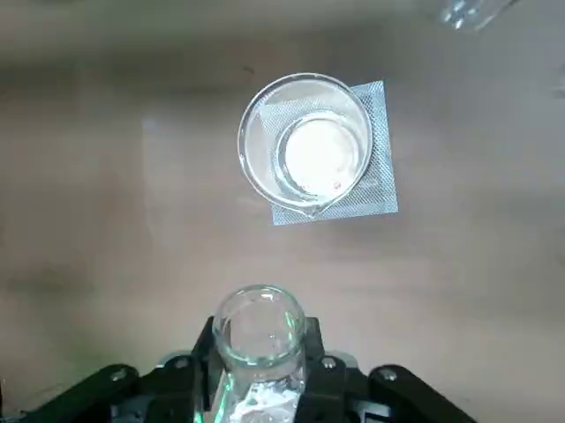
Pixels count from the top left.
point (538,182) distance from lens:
42.0 cm
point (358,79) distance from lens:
45.1 cm
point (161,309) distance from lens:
54.7 cm
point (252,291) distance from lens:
14.5 cm
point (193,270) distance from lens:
52.9 cm
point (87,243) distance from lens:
56.4 cm
